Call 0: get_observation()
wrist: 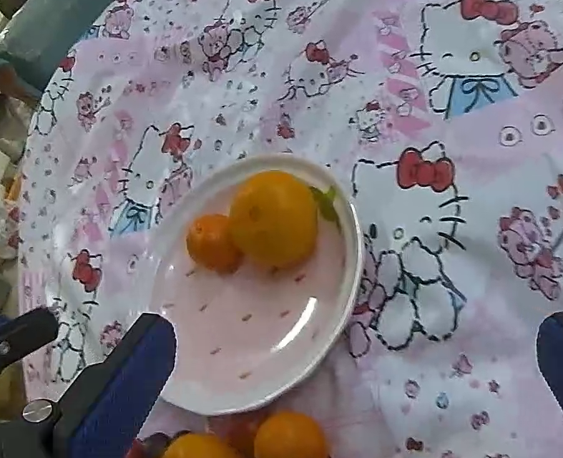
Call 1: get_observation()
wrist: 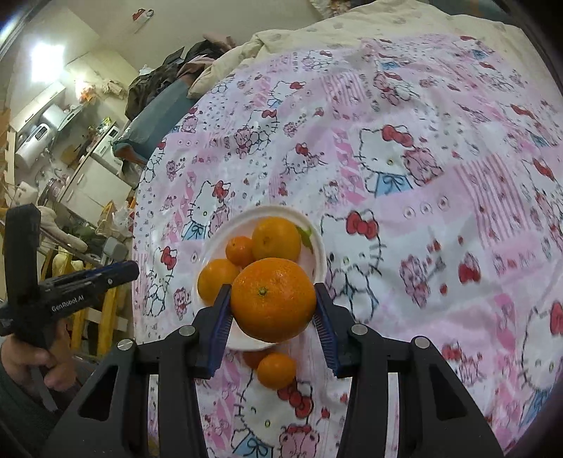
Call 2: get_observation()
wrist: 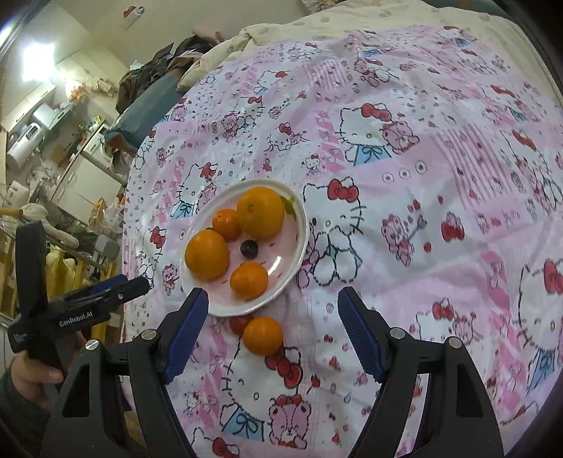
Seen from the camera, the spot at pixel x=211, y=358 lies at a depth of 23.7 cm.
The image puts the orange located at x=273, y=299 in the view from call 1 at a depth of 9.3 cm.
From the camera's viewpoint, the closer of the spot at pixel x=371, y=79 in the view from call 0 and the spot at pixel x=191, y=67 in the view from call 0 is the spot at pixel x=371, y=79 in the view from call 0.
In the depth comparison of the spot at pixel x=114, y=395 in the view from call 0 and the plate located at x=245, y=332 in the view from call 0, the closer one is the spot at pixel x=114, y=395 in the view from call 0.
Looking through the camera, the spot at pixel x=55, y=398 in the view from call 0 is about 35.1 cm away.
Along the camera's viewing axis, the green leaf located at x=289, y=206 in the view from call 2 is 27.9 cm out.
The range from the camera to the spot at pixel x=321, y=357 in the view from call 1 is 19.2 cm.
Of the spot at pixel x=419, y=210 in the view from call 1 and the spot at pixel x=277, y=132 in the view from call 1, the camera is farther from the spot at pixel x=277, y=132 in the view from call 1.
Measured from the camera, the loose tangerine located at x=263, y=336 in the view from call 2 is 19.5 cm away.
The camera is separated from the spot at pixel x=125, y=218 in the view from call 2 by 45.2 cm.
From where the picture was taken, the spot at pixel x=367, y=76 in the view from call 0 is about 34.5 cm away.
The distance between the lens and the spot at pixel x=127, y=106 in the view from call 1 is 66.3 cm.
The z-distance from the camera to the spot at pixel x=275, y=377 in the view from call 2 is 19.4 cm.
